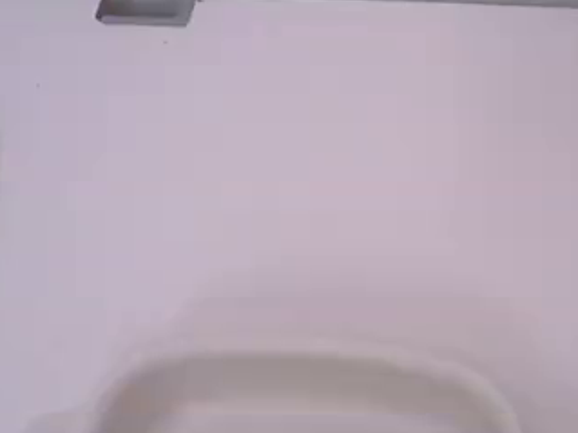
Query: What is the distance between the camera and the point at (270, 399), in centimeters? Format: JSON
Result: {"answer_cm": 34.2}
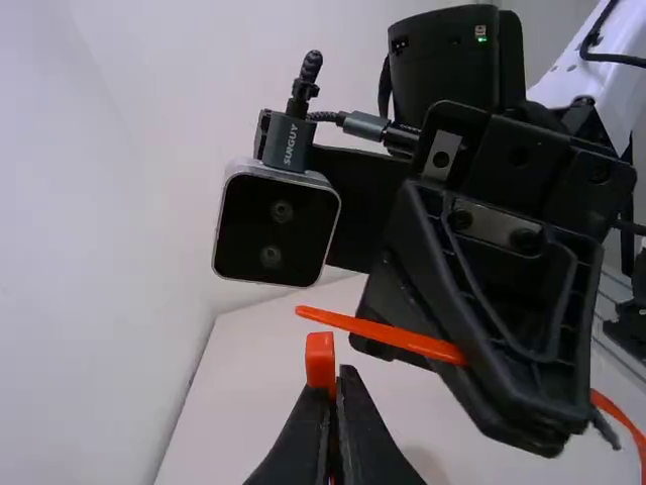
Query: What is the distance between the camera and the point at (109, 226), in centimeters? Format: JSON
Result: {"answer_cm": 68.8}
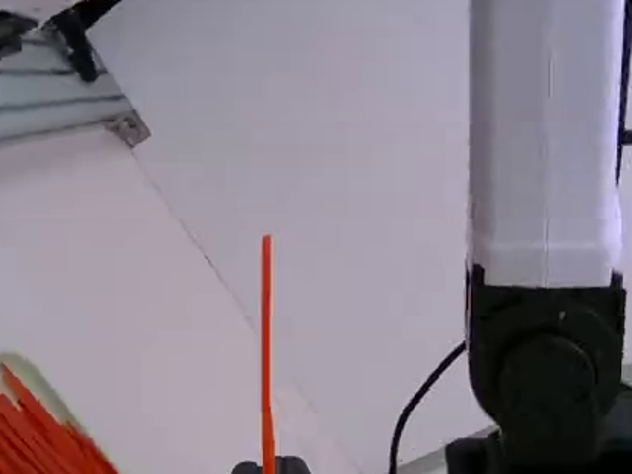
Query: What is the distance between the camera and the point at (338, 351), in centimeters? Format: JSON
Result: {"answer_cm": 86.1}
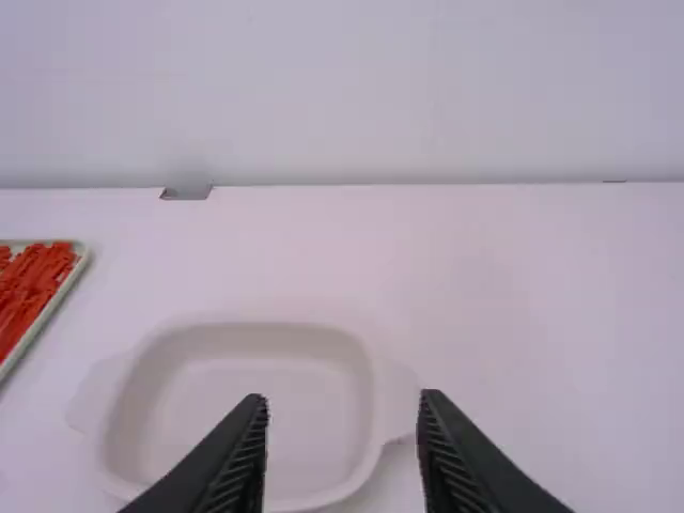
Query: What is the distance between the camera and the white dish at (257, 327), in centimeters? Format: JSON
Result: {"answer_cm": 34.1}
